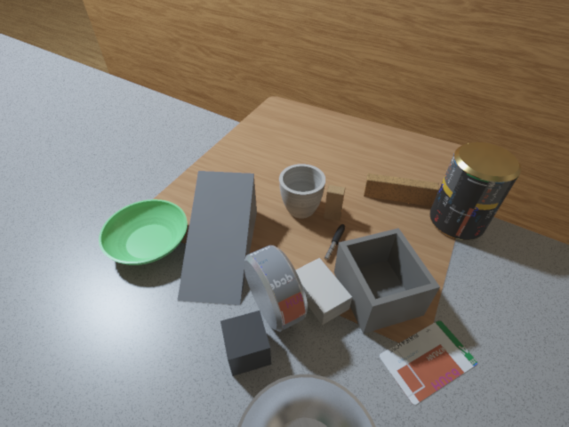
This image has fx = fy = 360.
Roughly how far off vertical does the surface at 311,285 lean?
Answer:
90 degrees
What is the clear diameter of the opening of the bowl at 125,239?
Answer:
103 millimetres
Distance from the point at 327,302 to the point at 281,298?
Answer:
71 millimetres
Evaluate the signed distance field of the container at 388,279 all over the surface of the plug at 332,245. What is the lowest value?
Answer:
17 millimetres
